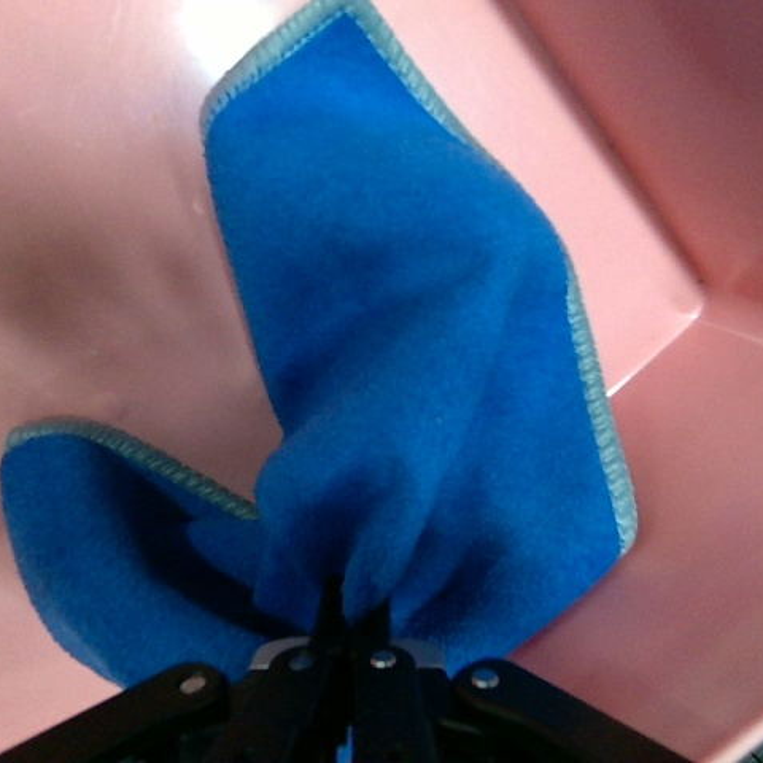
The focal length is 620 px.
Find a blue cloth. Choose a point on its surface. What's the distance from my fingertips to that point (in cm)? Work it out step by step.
Where the fingertips would meet: at (359, 608), depth ≈ 16.4 cm
Blue cloth: at (447, 476), depth ≈ 14.8 cm
Forward = object depth − fingertip depth = 14.8 − 16.4 = -1.6 cm
Right of the fingertips ≈ 2.2 cm
Down from the fingertips ≈ -3.8 cm
Straight-line distance = √(forward² + right² + down²) = √((-1.6)² + 2.2² + (-3.8)²) = 4.7 cm
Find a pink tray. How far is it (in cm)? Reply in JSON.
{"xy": [708, 150], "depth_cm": 14.3}
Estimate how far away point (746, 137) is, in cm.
12.9
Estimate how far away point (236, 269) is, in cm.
15.9
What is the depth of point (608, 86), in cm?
15.4
